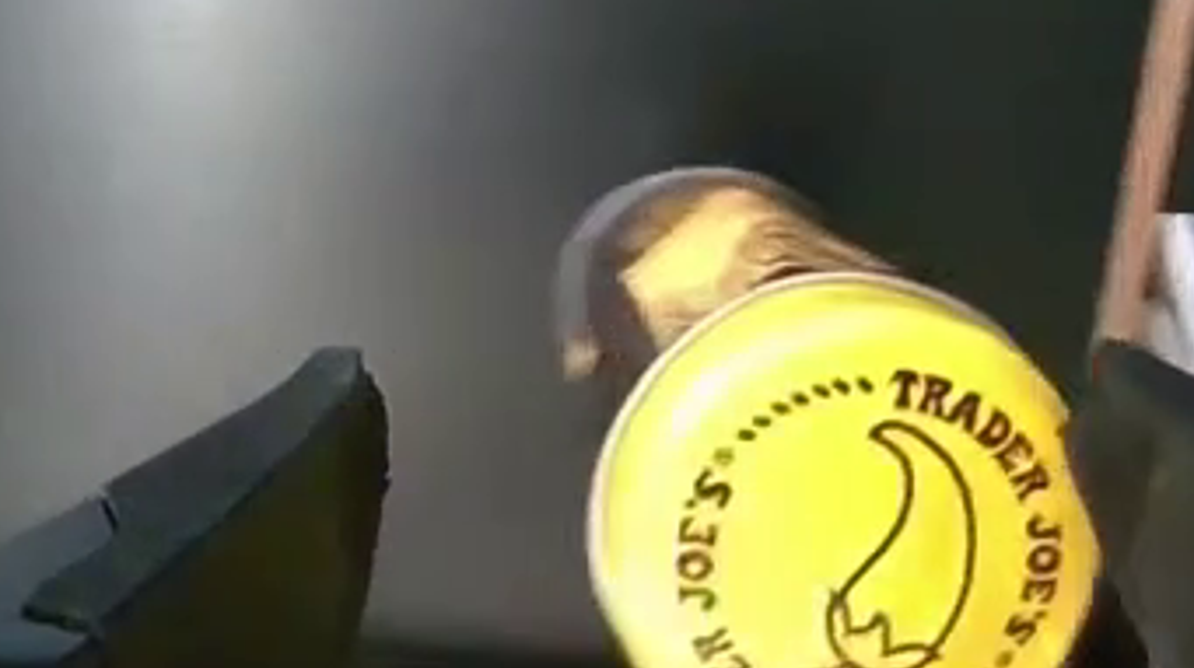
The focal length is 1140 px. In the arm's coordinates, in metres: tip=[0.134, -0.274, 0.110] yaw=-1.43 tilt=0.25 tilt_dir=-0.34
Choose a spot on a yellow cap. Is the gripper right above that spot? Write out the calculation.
Yellow cap: at (898, 568)
Spot straight below the gripper: (731, 409)
Error right in the image ≈ 0.014 m
Error up in the image ≈ -0.013 m
Image right, in the arm's axes = (cos(yaw), sin(yaw)) = (cos(-1.43), sin(-1.43)) = (0.140, -0.990)
Image up, in the arm's axes = (-sin(yaw), cos(yaw)) = (0.990, 0.140)
Move = error right × image right + error up × image up = 0.014 × (0.140, -0.990) + (-0.013) × (0.990, 0.140) = (-0.011, -0.016) m
Target = tip + move = (0.134, -0.274) + (-0.011, -0.016) = (0.123, -0.290) m
Length of the move = √((-0.011)² + (-0.016)²) = 0.019 m
Lined up (within 0.02 m)? 0.019 < 0.02, so yes
